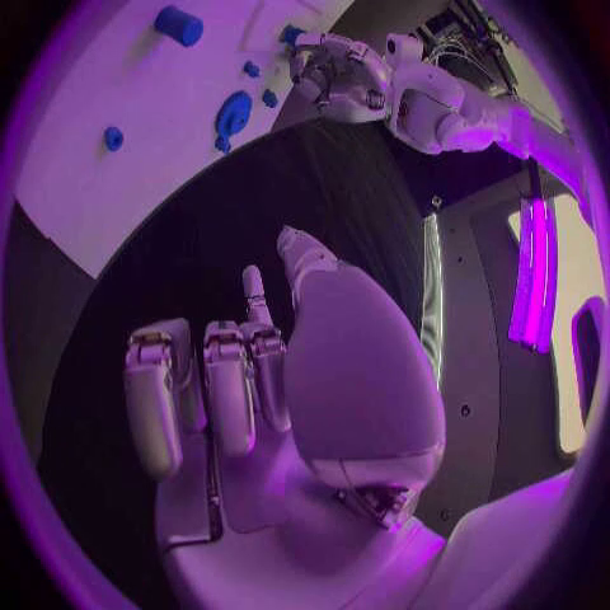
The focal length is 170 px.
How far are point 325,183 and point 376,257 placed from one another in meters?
0.524

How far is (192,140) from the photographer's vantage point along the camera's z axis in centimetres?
15.3

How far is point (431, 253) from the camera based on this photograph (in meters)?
1.765

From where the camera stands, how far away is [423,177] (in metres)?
1.872

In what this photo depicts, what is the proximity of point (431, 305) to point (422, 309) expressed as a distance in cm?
10.2

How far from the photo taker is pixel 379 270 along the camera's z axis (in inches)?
43.07

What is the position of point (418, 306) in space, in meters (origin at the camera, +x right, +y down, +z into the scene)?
(1.167, 0.018, 1.461)

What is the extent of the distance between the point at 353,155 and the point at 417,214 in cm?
148.7

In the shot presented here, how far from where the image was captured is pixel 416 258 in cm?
161.3

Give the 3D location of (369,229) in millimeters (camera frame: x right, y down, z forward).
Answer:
(480, -423, 1104)

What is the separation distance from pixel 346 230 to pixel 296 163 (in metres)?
0.412

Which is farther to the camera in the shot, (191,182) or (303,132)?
(303,132)

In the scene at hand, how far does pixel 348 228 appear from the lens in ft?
3.164

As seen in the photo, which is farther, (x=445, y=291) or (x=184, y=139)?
(x=445, y=291)

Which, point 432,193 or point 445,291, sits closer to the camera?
point 445,291

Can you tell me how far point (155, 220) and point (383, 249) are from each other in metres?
1.310

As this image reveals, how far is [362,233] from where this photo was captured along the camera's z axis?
1045mm

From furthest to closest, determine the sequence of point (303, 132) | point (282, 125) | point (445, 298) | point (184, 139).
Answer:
point (445, 298)
point (303, 132)
point (282, 125)
point (184, 139)

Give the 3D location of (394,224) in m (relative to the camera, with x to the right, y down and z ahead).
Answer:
(0.876, -0.602, 1.395)

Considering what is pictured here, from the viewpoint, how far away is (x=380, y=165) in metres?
1.514

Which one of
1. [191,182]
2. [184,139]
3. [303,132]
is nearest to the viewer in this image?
[184,139]

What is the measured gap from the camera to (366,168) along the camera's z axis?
4.239 ft

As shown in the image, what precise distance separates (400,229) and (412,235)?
344 mm
